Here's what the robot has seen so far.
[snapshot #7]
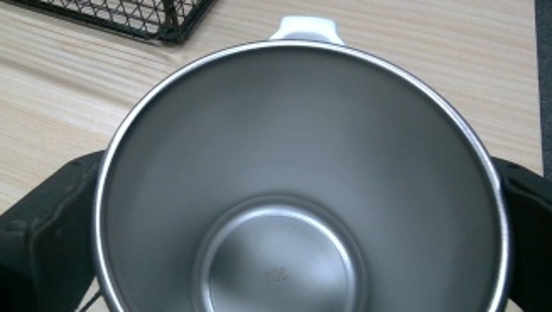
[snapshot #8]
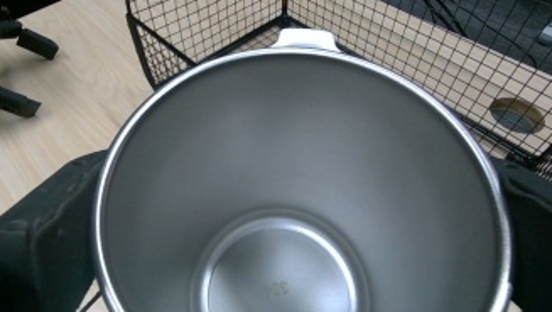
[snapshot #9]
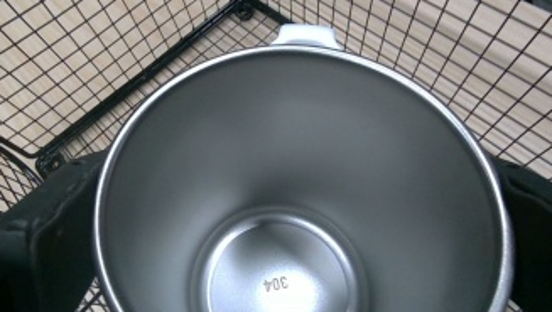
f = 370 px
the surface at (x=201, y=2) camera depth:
0.274 m.
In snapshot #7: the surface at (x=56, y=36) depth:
0.240 m.
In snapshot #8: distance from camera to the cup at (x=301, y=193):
0.107 m.
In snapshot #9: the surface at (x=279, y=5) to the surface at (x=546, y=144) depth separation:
0.052 m.
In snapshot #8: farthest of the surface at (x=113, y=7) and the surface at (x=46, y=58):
The surface at (x=113, y=7).
